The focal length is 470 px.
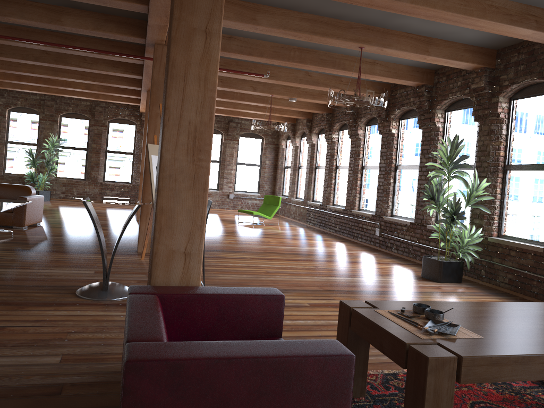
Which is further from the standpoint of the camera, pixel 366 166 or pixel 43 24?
pixel 366 166

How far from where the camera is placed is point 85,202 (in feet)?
14.2

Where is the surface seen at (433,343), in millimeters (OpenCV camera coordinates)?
(754, 751, 2193)

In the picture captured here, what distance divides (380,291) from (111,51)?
215 inches

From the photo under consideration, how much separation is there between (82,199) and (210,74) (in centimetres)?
219

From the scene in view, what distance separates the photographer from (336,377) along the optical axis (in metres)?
1.80

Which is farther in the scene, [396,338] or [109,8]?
[109,8]

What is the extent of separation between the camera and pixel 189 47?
8.88 feet

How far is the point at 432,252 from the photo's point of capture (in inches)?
313

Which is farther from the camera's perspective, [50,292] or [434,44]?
[434,44]

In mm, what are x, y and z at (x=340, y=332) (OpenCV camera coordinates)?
(407, 897, 2803)

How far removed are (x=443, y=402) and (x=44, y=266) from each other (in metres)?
4.89

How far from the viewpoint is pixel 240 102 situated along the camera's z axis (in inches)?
469

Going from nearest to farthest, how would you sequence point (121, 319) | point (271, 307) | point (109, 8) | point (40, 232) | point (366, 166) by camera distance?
point (271, 307)
point (121, 319)
point (109, 8)
point (40, 232)
point (366, 166)

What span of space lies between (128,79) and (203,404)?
10.3m

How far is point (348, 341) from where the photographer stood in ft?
8.89

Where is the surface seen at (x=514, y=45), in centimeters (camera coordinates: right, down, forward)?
(335, -188, 650)

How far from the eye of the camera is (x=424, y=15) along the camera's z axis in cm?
502

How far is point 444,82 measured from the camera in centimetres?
792

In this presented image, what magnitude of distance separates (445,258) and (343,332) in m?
4.60

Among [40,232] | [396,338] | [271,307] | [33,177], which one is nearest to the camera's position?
[396,338]

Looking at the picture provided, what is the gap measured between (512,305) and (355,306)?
118 centimetres

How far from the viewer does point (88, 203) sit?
449 centimetres
